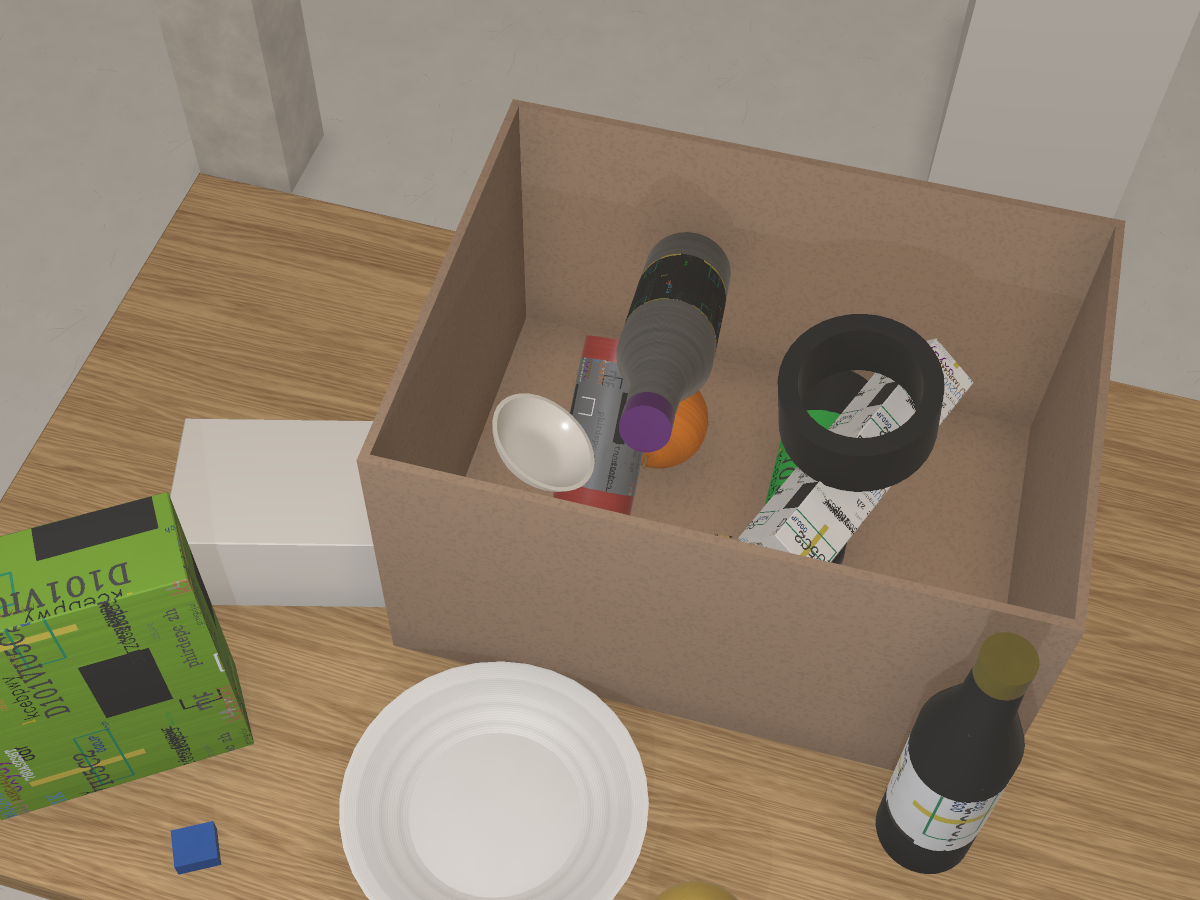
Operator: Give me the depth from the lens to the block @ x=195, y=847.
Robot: Approximately 0.944 m
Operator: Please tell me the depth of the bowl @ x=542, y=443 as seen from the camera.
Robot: Approximately 1.019 m
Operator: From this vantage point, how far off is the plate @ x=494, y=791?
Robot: Approximately 0.977 m
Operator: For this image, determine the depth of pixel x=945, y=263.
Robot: Approximately 1.033 m
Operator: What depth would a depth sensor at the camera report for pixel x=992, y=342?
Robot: Approximately 1.083 m
